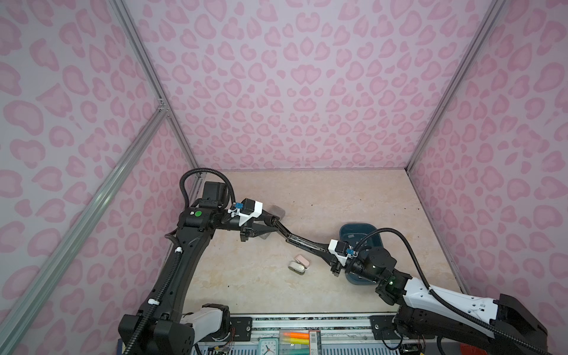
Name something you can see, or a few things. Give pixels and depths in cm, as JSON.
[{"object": "pink mini stapler", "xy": [301, 259], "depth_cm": 87.7}, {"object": "aluminium base rail", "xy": [367, 333], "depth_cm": 74.0}, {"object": "white mini stapler", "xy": [295, 266], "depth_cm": 86.4}]
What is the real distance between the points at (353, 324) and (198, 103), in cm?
106.5
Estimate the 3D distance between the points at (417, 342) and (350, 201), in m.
0.589
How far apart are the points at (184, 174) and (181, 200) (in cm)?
72.7
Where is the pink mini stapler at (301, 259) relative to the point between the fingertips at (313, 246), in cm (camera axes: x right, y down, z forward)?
-3.0, 9.8, 17.7
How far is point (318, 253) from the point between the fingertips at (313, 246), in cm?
2.4
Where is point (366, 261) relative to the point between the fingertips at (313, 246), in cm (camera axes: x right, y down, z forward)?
13.3, 1.2, -10.0
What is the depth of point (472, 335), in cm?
50.2
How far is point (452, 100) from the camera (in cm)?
93.2
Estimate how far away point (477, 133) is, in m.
0.827
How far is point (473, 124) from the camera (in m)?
0.847
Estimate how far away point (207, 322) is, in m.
0.570
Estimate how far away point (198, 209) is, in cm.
52.5
